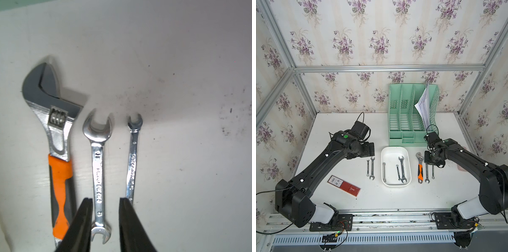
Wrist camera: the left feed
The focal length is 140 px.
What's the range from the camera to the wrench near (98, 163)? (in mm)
149 millimetres

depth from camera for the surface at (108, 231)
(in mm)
173 millimetres

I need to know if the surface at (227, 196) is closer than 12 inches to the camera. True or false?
True

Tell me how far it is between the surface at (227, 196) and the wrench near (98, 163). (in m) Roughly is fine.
0.16 metres

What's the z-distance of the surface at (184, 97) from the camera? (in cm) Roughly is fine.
15 centimetres

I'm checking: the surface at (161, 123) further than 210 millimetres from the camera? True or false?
False

